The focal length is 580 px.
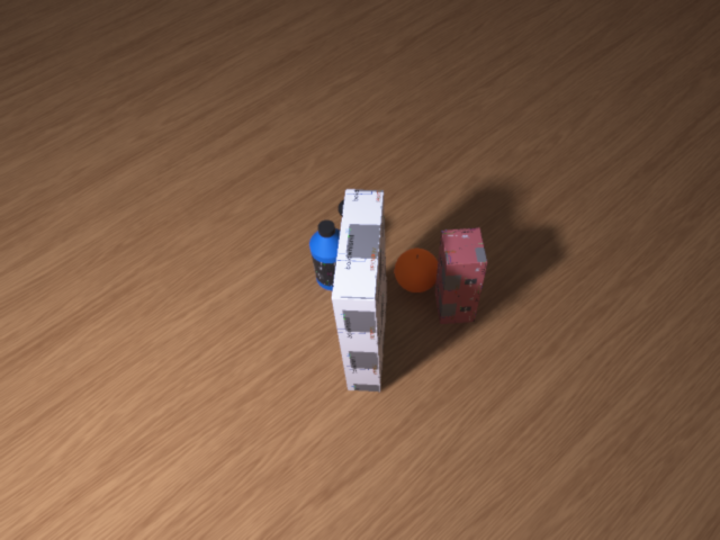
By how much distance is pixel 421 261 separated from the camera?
41.00 inches

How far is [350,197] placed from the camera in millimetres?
842

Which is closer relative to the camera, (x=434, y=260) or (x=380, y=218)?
(x=380, y=218)

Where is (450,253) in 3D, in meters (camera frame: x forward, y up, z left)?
(0.910, 0.026, -0.142)

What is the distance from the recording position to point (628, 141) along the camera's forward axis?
4.234 feet

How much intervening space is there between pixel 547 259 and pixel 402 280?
29.7 cm

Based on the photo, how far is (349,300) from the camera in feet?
2.45

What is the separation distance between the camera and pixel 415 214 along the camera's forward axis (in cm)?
120.3

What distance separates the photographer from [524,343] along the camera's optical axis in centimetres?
102.2

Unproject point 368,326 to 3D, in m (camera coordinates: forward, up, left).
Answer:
(0.799, -0.078, -0.012)

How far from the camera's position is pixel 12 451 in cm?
95.9

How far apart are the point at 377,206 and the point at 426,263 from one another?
0.807 ft

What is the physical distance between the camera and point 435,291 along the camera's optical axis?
1075mm

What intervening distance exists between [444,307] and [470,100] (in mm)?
625

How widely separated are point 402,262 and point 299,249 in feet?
0.76

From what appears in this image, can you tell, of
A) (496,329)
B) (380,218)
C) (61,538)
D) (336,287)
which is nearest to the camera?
(336,287)

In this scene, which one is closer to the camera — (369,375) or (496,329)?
(369,375)
